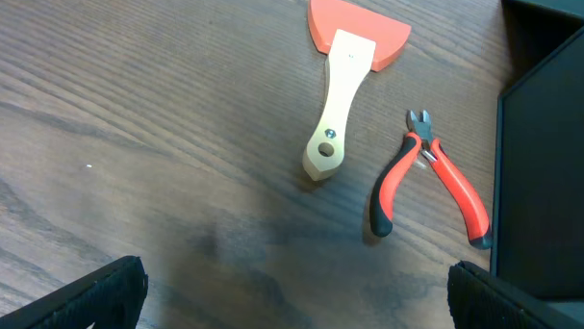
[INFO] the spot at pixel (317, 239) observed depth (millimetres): 189
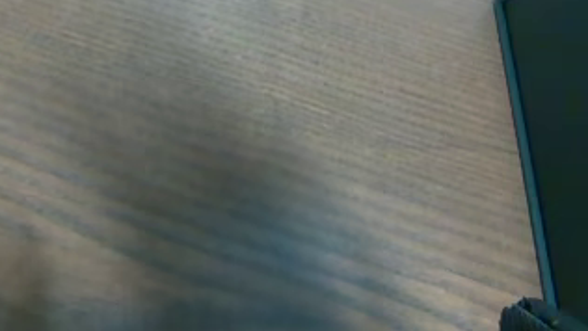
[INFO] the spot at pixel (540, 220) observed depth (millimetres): 236
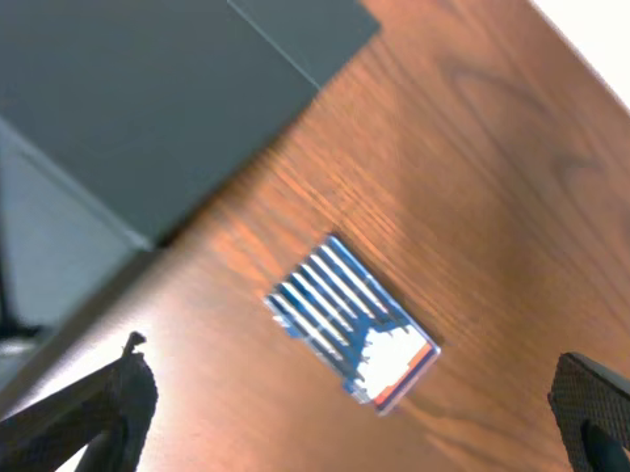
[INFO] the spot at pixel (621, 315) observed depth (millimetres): 372
